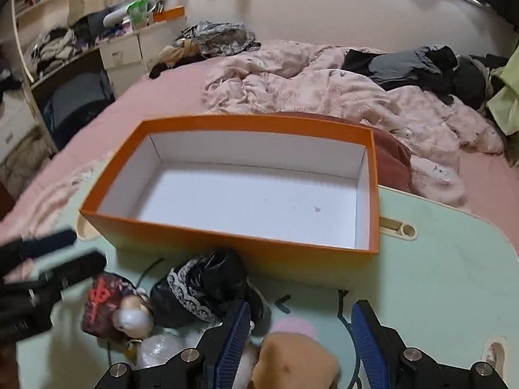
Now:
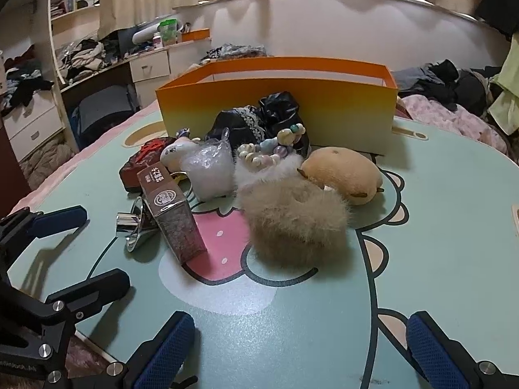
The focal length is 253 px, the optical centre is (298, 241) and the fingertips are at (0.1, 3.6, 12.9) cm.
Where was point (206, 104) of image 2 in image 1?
[150, 239]
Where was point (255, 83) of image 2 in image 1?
[198, 235]
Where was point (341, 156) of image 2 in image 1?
[292, 376]
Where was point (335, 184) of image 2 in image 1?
out of view
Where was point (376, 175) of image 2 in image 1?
[332, 372]
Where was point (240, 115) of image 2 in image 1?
[178, 298]
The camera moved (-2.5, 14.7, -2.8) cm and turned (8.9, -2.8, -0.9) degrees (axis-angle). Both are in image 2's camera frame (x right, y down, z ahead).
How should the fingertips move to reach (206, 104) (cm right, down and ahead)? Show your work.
Same point in image 1: (150, 239)
Lens distortion: too large to triangulate
Depth by eye ≈ 20.1 cm
Right of the camera ≈ -8.6 cm
Down from the camera ≈ -12.9 cm
From the fingertips = (right, down, depth) - fingertips = (-8.6, -12.9, 20.1) - (0.1, 3.6, 12.9) = (-8.7, -16.5, 7.2) cm
Between the fingers? no
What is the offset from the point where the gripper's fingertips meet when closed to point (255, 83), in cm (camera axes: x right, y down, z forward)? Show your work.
Same point in image 1: (198, 235)
Lens distortion: too large to triangulate
Depth by eye ≈ 17.9 cm
Right of the camera ≈ -3.5 cm
Down from the camera ≈ -13.1 cm
From the fingertips = (right, down, depth) - fingertips = (-3.5, -13.1, 17.9) - (0.1, 3.6, 12.9) = (-3.6, -16.7, 5.0) cm
Between the fingers? no
